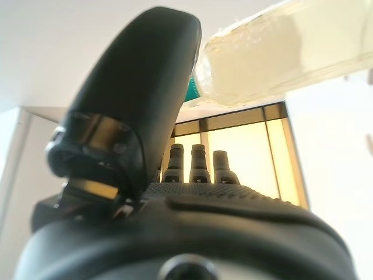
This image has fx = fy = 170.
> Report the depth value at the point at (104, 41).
330 mm
